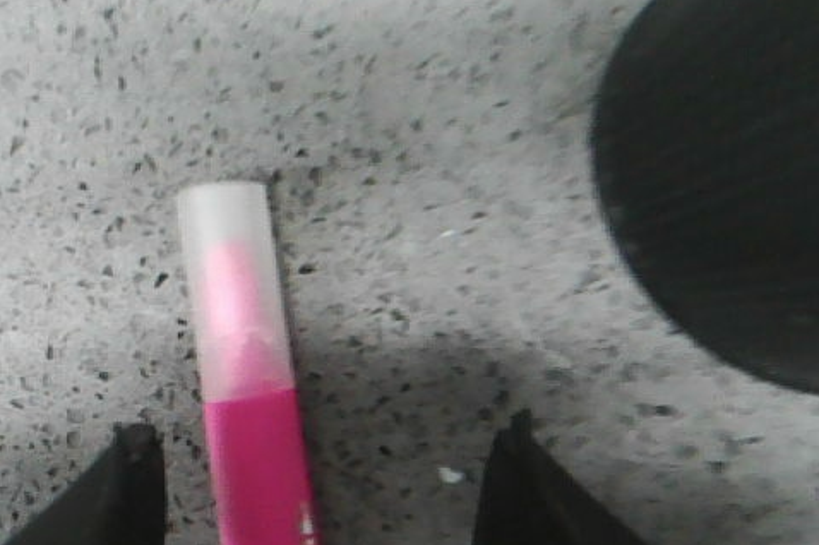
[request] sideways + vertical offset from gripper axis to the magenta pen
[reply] 0.9 cm left, 0.8 cm down
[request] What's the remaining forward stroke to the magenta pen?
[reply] 1.1 cm
